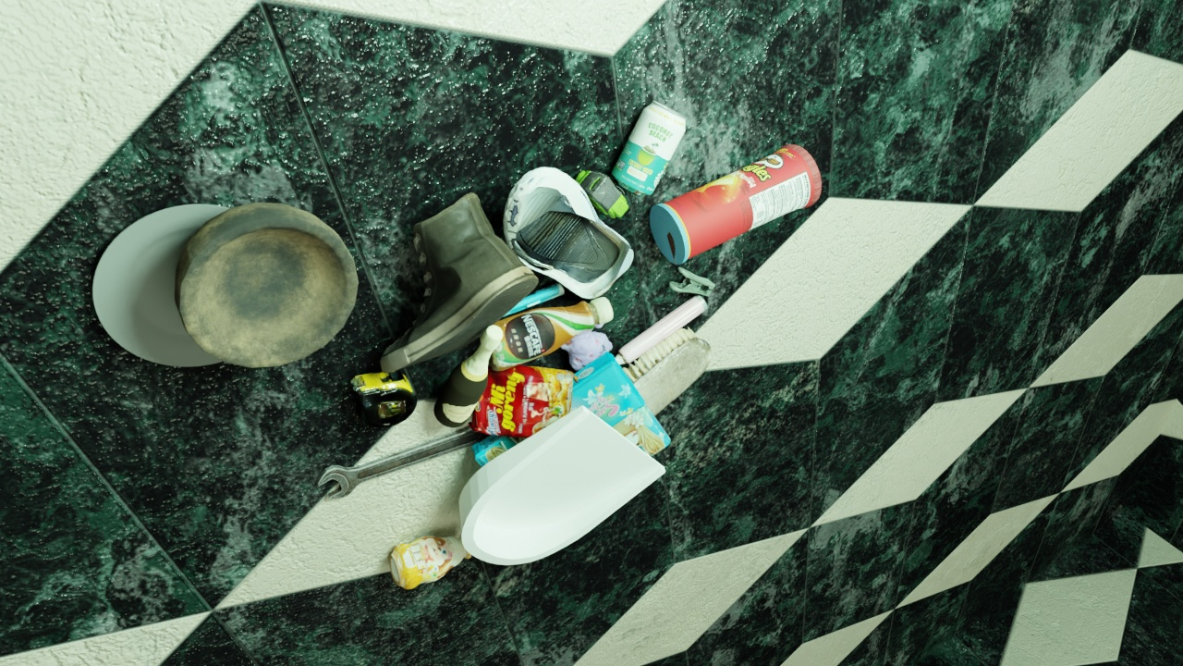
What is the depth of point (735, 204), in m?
1.053
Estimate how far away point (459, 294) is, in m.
0.887
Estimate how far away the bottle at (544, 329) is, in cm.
105.3
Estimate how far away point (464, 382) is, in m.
0.977
